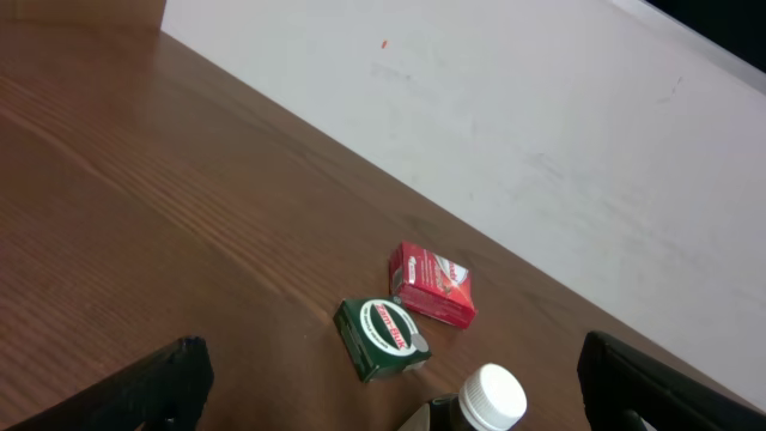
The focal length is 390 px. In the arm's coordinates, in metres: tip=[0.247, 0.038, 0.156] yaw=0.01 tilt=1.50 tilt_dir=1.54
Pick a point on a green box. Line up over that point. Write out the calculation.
Green box: pixel (387, 346)
Going straight down, the gripper lands: below the picture
Error right in the picture: about 0.080 m
Error up in the picture: about 0.141 m
Picture right, in the arm's axes = (cos(yaw), sin(yaw)) = (cos(0.01), sin(0.01)) = (1.000, 0.010)
Picture up, in the arm's axes = (-sin(yaw), cos(yaw)) = (-0.010, 1.000)
Move = error right * picture right + error up * picture up = 0.080 * (1.000, 0.010) + 0.141 * (-0.010, 1.000) = (0.079, 0.142) m
Goal = tip + move = (0.247, 0.038) + (0.079, 0.142) = (0.326, 0.180) m
Distance to move = sqrt(0.079^2 + 0.142^2) = 0.162 m
Lined up before the move (within 0.02 m)? 0.162 >= 0.02, so no
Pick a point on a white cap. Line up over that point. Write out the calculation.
White cap: pixel (493, 399)
Going straight down, the gripper lands: below the picture
Error right in the picture: about 0.095 m
Error up in the picture: about 0.054 m
Picture right, in the arm's axes = (cos(yaw), sin(yaw)) = (cos(0.01), sin(0.01)) = (1.000, 0.010)
Picture up, in the arm's axes = (-sin(yaw), cos(yaw)) = (-0.010, 1.000)
Move = error right * picture right + error up * picture up = 0.095 * (1.000, 0.010) + 0.054 * (-0.010, 1.000) = (0.094, 0.055) m
Goal = tip + move = (0.247, 0.038) + (0.094, 0.055) = (0.341, 0.093) m
Distance to move = sqrt(0.094^2 + 0.055^2) = 0.109 m
Lined up before the move (within 0.02 m)? 0.109 >= 0.02, so no
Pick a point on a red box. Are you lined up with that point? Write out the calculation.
Red box: pixel (429, 279)
Going straight down, the gripper lands: below the picture
Error right in the picture: about 0.121 m
Error up in the picture: about 0.234 m
Picture right, in the arm's axes = (cos(yaw), sin(yaw)) = (cos(0.01), sin(0.01)) = (1.000, 0.010)
Picture up, in the arm's axes = (-sin(yaw), cos(yaw)) = (-0.010, 1.000)
Move = error right * picture right + error up * picture up = 0.121 * (1.000, 0.010) + 0.234 * (-0.010, 1.000) = (0.119, 0.235) m
Goal = tip + move = (0.247, 0.038) + (0.119, 0.235) = (0.366, 0.273) m
Distance to move = sqrt(0.119^2 + 0.235^2) = 0.263 m
Lined up (within 0.02 m)? 0.263 >= 0.02, so no
